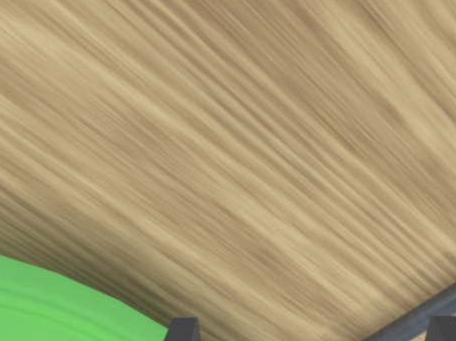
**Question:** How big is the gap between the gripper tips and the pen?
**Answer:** About 2.0 in from the pen.

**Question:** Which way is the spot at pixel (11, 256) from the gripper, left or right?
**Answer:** Easy: left.

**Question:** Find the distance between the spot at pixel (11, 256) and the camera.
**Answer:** 6.4 in.

